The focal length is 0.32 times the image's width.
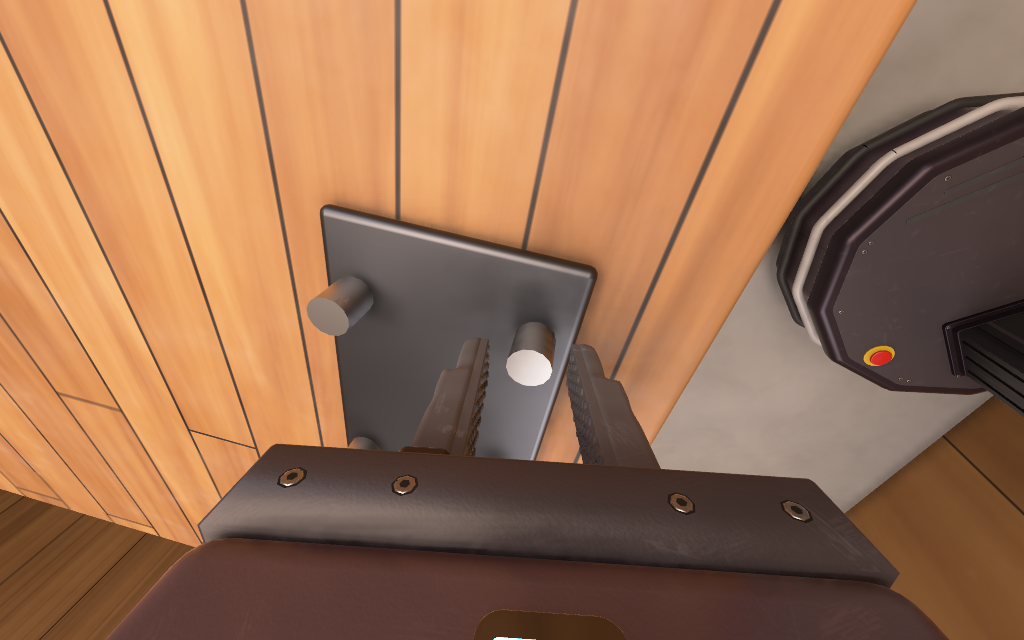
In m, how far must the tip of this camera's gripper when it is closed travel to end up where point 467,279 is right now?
0.047

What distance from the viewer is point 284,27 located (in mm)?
136

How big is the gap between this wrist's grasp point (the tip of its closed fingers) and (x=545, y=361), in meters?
0.012

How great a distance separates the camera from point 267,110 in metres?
0.153

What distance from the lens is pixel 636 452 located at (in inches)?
3.77

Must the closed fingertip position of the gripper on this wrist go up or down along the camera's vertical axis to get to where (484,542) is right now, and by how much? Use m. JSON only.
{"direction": "down", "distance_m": 0.017}

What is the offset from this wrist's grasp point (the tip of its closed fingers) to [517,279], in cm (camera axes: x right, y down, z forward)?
(-0.5, -3.6, 0.1)

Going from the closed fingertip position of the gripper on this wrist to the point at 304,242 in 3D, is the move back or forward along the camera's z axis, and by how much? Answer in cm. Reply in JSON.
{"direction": "forward", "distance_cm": 2.1}

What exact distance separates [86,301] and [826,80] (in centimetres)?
40.2

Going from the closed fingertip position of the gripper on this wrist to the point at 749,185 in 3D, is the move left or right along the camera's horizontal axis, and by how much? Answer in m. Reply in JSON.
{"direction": "right", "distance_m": 0.081}

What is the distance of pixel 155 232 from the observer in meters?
0.198

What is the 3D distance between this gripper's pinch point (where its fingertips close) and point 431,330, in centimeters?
5.6

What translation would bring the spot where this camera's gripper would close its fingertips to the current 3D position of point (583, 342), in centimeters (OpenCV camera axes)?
(2.9, -0.7, 2.3)

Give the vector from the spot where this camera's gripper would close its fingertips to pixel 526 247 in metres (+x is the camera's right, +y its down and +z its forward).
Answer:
(-0.001, -0.051, 0.002)

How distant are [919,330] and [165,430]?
1.094m

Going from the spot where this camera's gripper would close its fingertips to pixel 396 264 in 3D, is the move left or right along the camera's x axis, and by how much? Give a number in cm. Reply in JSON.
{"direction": "left", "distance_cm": 6.2}

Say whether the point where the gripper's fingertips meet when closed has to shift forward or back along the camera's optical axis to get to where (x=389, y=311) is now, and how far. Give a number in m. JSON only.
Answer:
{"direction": "forward", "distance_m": 0.023}

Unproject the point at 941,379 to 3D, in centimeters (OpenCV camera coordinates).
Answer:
(82.8, 11.5, 70.2)

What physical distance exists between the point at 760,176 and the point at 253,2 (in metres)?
0.197

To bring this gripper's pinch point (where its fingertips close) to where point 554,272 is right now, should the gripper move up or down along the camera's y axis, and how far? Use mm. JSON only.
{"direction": "up", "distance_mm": 39}
